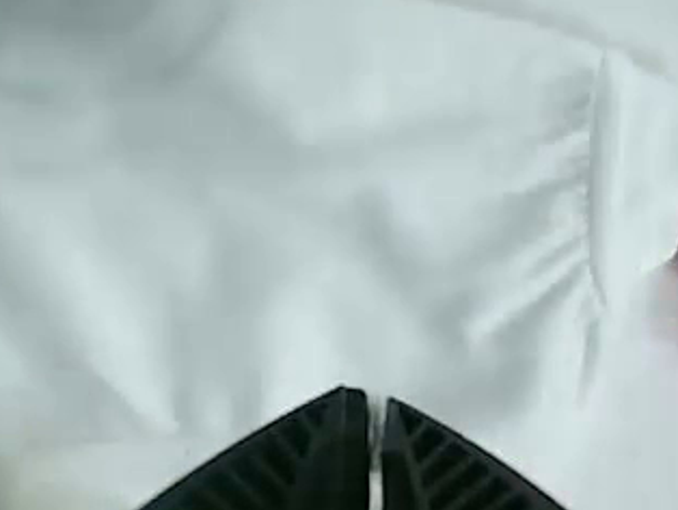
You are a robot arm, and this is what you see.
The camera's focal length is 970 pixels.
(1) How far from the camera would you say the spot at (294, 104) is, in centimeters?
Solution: 24.0
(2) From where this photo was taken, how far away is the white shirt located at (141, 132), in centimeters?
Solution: 24.3
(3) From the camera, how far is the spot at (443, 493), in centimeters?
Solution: 11.3
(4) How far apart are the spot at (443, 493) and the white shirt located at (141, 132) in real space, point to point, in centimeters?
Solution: 15.5
